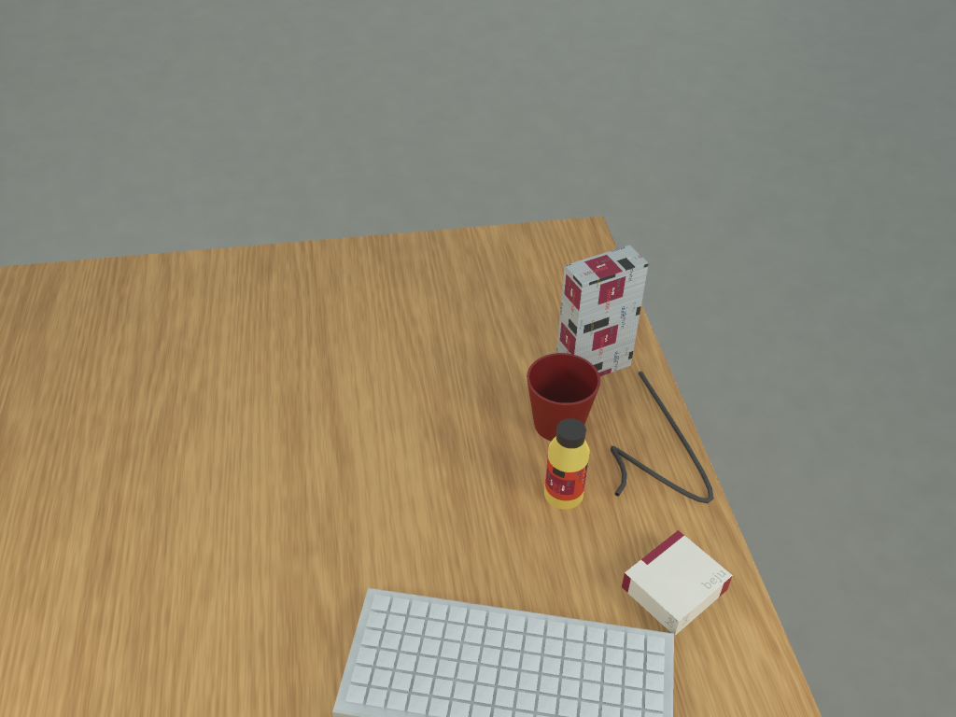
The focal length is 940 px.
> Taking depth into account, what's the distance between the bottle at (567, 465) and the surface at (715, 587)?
around 7.4 inches
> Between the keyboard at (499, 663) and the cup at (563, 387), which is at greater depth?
the cup
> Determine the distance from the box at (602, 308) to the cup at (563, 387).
around 4.1 inches
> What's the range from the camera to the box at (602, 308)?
around 42.6 inches
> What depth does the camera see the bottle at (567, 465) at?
around 38.1 inches
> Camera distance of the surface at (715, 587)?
around 36.1 inches
